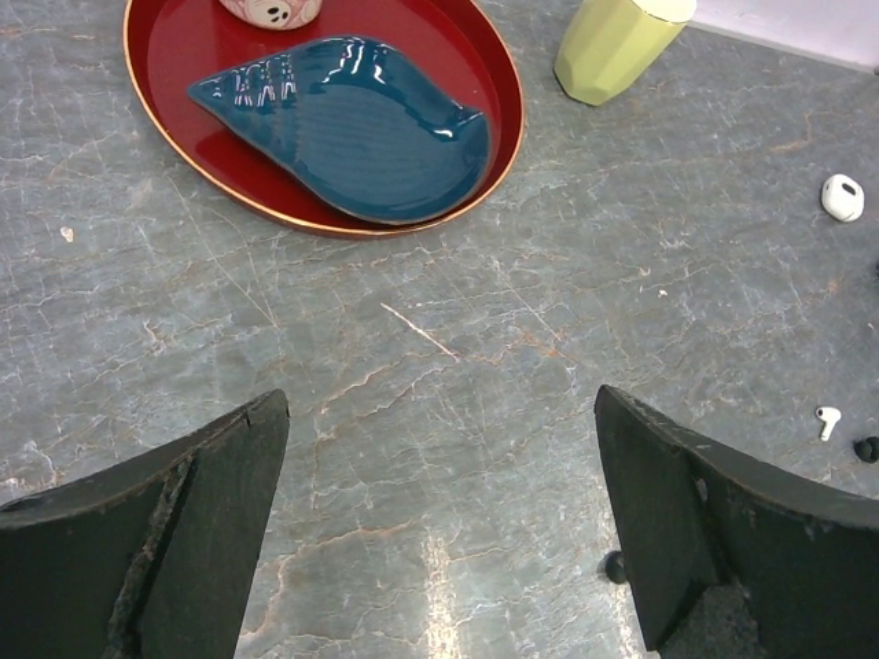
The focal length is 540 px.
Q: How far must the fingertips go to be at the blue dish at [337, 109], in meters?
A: 0.327
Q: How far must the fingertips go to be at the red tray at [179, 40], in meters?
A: 0.393
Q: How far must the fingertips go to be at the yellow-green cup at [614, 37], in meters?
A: 0.419
